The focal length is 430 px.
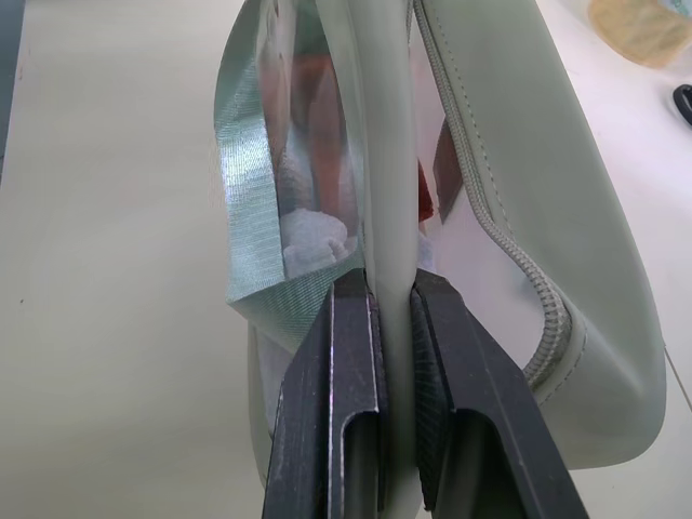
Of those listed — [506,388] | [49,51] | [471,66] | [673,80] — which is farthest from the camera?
[673,80]

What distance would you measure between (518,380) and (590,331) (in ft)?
0.12

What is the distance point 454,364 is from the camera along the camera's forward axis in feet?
0.20

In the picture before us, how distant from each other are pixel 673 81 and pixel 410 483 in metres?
0.56

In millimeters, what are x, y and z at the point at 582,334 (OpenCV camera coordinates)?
(47, 15, 83)

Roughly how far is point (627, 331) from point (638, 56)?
501 millimetres

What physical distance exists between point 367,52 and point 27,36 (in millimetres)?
294

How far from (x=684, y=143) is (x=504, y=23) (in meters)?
0.40

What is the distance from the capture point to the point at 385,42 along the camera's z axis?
0.09m

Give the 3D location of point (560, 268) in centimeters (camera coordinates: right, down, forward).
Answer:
(5.2, 0.2, 9.9)

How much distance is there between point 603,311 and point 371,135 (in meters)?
0.07

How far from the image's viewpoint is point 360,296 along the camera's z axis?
0.07 m

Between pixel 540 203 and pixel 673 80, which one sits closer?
pixel 540 203

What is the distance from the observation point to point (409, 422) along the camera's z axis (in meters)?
0.07

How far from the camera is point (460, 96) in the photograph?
110 millimetres

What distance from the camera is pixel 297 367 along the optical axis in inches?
2.53

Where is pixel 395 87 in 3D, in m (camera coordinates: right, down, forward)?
(0.011, -0.035, 0.085)

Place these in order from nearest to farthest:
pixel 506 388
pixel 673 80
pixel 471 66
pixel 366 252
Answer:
pixel 506 388
pixel 366 252
pixel 471 66
pixel 673 80

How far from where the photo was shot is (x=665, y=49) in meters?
0.46

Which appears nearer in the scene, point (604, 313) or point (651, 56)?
point (604, 313)

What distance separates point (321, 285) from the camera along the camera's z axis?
0.11 meters

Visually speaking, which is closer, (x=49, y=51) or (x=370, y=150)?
(x=370, y=150)

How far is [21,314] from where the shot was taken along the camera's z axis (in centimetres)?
20.4
